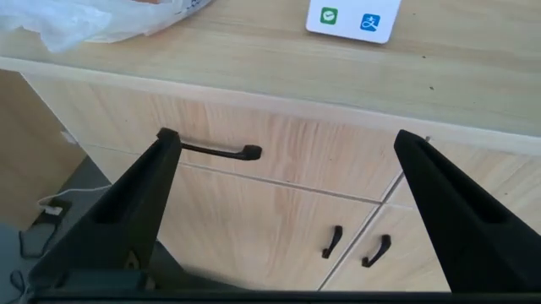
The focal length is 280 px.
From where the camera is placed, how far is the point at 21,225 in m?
1.103

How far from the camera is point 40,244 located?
41.87 inches

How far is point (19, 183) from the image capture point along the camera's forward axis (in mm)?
1109

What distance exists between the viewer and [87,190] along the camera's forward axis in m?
1.195

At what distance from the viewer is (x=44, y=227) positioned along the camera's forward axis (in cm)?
110.0

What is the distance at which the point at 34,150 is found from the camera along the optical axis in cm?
113.1

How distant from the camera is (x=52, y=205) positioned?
1.157 metres

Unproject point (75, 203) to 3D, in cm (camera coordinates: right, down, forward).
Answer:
(-82.4, 22.7, 116.2)

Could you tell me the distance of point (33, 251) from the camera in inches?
41.29

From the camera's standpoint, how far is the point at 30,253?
3.420ft
